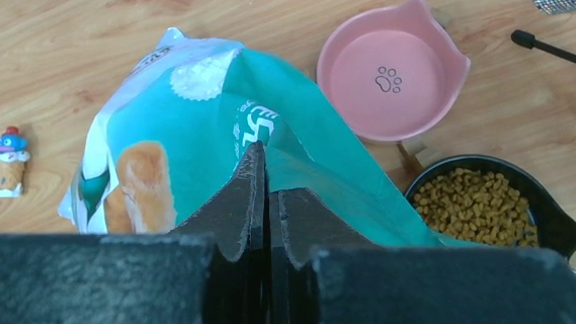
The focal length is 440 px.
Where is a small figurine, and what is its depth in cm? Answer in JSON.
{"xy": [8, 158], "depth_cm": 48.2}
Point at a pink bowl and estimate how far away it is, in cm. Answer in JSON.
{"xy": [393, 65], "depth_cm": 42.3}
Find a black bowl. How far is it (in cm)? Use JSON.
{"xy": [559, 231], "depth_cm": 33.1}
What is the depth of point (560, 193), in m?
0.384
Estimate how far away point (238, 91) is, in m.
0.202
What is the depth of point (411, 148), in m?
0.409
